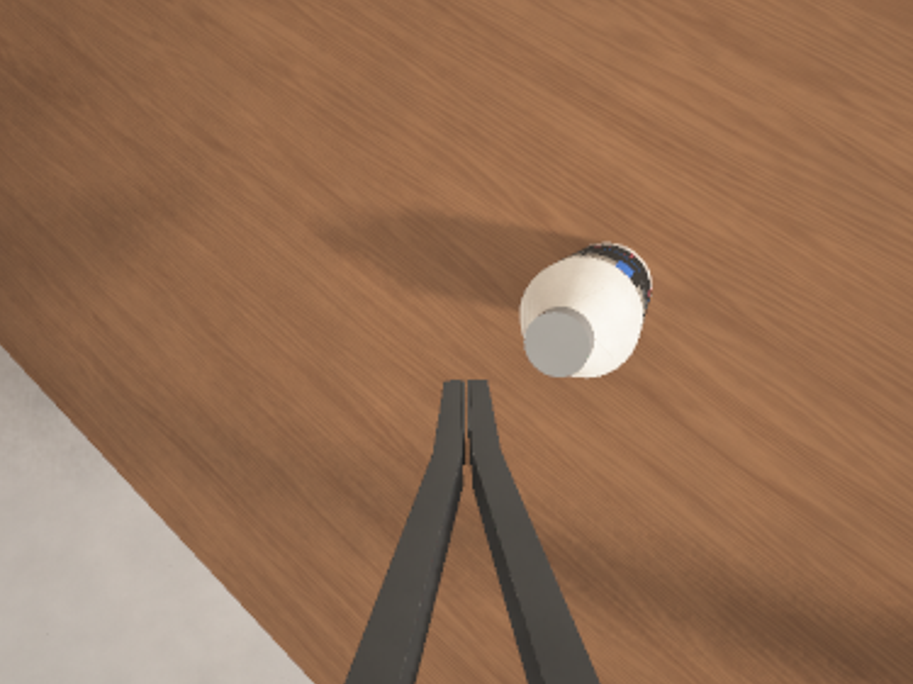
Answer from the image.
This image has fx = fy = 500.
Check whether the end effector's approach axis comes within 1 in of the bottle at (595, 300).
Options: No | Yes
No
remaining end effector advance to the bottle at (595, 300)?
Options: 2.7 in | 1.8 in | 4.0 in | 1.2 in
4.0 in
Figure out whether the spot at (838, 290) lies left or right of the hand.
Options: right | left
right
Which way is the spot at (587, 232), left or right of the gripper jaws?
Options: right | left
right
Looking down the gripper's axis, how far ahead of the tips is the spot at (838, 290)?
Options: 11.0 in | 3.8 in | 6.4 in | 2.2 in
6.4 in
